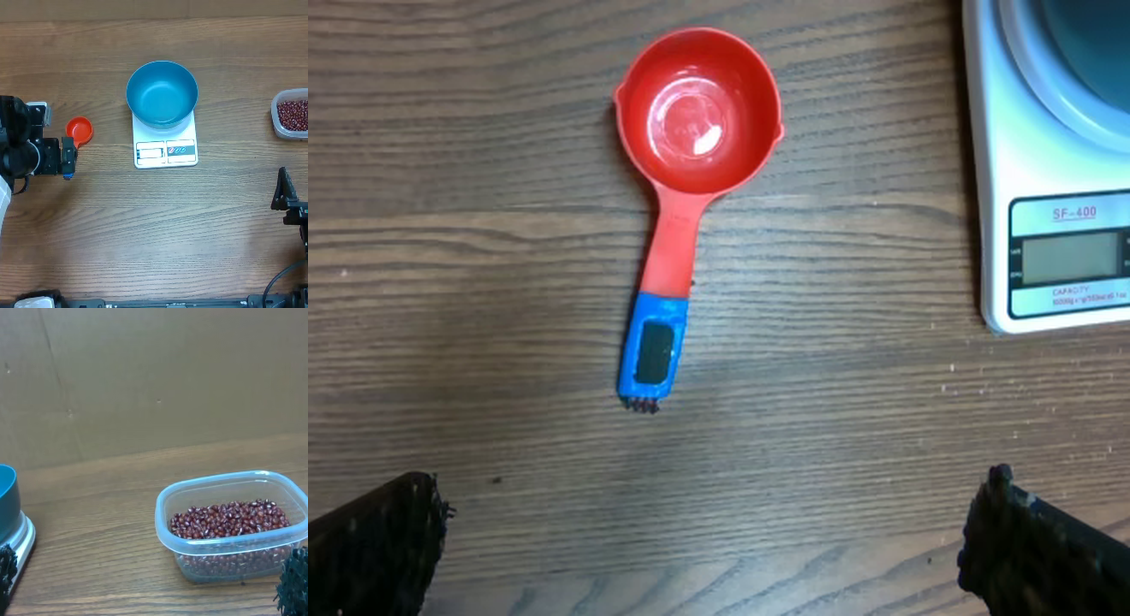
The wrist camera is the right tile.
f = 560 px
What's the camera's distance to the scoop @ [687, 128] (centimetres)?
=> Approximately 24.4 cm.
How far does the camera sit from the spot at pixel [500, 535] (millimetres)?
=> Somewhere near 237 mm.
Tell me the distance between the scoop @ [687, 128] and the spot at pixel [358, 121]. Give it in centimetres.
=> Around 13.6 cm.
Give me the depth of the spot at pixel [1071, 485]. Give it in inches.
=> Estimated at 11.1 in.
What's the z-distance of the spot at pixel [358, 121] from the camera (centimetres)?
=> About 22.7 cm.
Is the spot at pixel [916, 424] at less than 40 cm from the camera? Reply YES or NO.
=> YES
